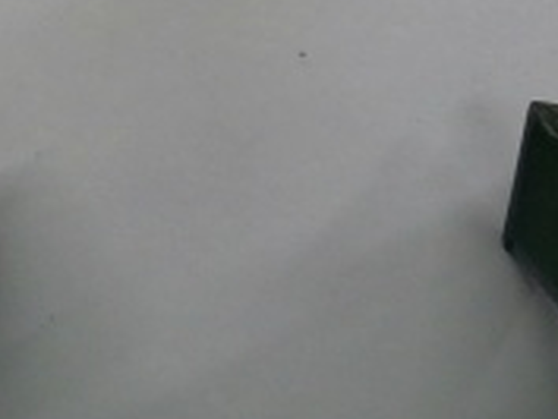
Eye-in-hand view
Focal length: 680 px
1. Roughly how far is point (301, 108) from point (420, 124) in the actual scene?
about 2.0 cm
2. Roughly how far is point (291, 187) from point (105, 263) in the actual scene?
about 3.1 cm
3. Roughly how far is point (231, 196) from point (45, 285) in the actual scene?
about 3.1 cm
